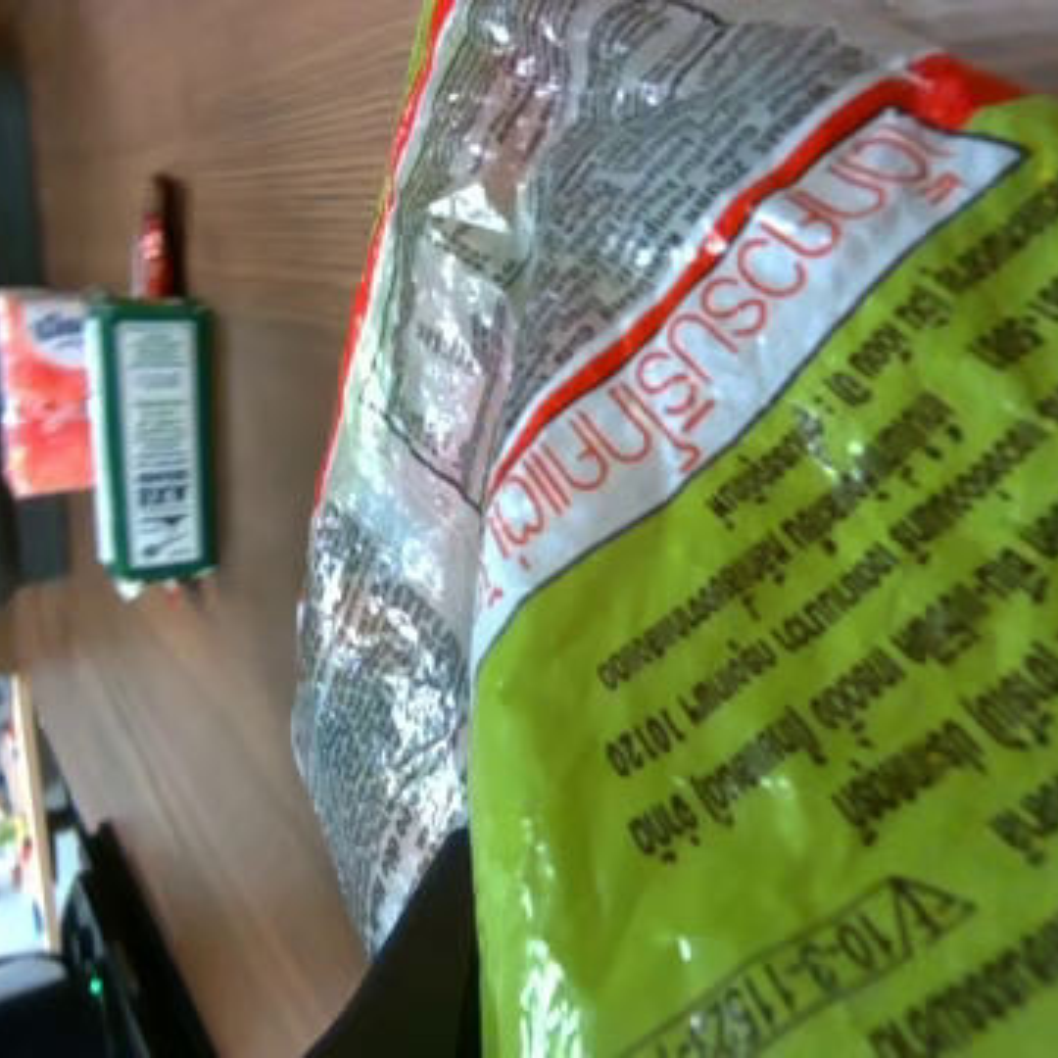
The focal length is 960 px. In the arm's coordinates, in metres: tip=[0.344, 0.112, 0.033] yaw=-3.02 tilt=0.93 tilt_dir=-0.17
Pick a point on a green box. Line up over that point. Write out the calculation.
Green box: pixel (148, 336)
Where the gripper would land: (826, 756)
Gap right in the picture ≈ -0.246 m
Gap up in the picture ≈ 0.052 m
Picture right, in the arm's axes = (cos(yaw), sin(yaw)) = (cos(-3.02), sin(-3.02)) = (-0.993, -0.121)
Picture up, in the arm's axes = (-sin(yaw), cos(yaw)) = (0.121, -0.993)
Move = gap right * picture right + gap up * picture up = -0.246 * (-0.993, -0.121) + 0.052 * (0.121, -0.993) = (0.251, -0.022) m
Goal = tip + move = (0.344, 0.112) + (0.251, -0.022) = (0.595, 0.090) m
Distance to move = sqrt(0.251^2 + (-0.022)^2) = 0.252 m
Lined up already (within 0.02 m)? 0.252 >= 0.02, so no
